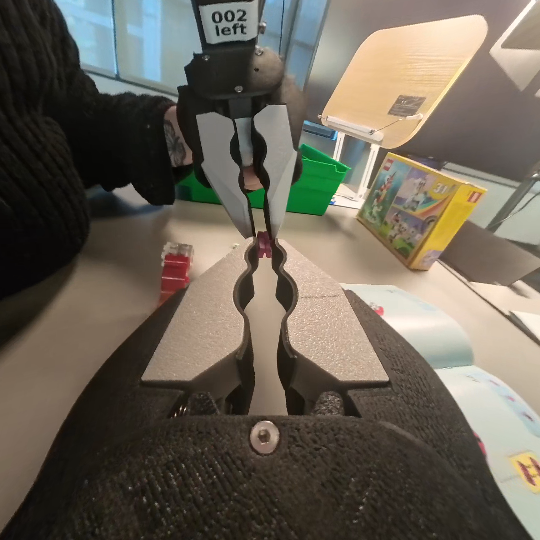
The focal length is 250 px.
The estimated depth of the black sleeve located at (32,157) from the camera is 16.3 centimeters.
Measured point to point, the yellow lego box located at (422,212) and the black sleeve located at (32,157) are 45.6 centimeters apart.
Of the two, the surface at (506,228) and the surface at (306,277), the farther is the surface at (506,228).
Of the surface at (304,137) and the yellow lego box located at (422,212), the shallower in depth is the yellow lego box located at (422,212).
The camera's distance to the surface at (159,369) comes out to 6.8 centimeters.
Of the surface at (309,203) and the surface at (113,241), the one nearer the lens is the surface at (113,241).
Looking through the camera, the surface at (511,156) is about 163.3 centimeters away.
